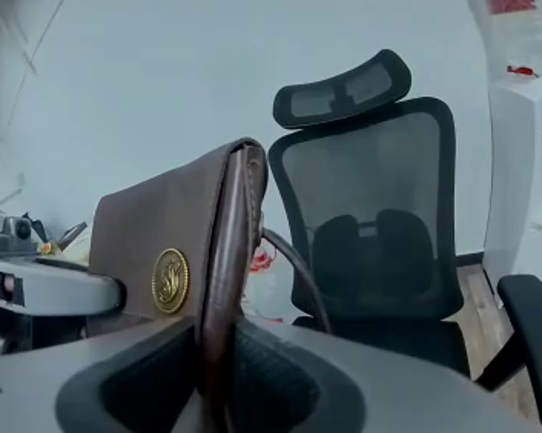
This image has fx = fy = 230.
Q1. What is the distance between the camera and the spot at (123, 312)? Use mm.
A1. Estimated at 131 mm.

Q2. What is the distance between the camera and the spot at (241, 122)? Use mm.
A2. Estimated at 929 mm.

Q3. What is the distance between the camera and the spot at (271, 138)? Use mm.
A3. Estimated at 942 mm.

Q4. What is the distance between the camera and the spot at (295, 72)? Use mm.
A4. Estimated at 778 mm.

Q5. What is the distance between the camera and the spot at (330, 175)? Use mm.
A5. Estimated at 674 mm.

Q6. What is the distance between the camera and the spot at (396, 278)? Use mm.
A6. Estimated at 602 mm.

